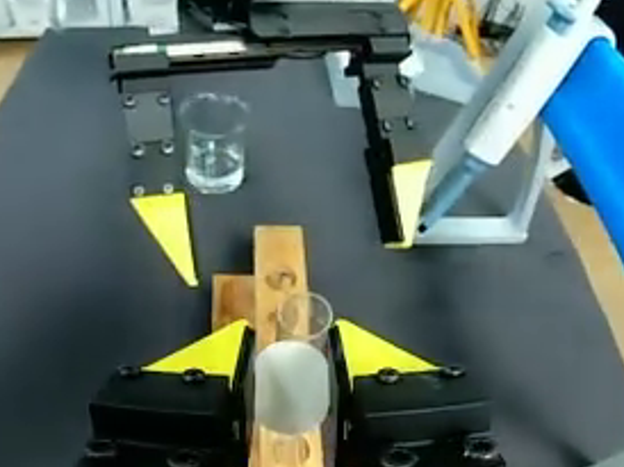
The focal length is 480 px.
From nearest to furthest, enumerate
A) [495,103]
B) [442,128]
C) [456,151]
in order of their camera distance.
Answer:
[495,103] < [456,151] < [442,128]

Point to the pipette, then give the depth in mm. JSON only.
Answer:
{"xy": [502, 103], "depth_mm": 284}

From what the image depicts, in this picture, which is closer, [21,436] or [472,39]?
[21,436]

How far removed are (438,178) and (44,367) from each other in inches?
14.37

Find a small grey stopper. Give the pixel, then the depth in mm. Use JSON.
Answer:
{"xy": [290, 386], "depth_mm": 100}

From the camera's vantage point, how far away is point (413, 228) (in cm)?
20.2

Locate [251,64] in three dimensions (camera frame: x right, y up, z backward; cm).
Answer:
(-2.7, 7.4, -20.1)

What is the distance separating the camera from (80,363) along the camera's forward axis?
348mm

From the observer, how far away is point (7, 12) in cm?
160.3

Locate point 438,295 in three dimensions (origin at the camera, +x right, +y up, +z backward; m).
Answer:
(0.117, -0.060, -0.438)

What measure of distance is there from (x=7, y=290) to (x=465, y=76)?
61.9 cm

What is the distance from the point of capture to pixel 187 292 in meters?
0.406

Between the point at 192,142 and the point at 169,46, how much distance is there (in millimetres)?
251

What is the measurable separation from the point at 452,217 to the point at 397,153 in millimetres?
324

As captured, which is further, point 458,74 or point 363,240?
point 458,74

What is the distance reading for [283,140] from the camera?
0.543 metres

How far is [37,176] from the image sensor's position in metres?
0.456

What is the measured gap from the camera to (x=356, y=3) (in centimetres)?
19.6

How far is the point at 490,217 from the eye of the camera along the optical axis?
509 millimetres
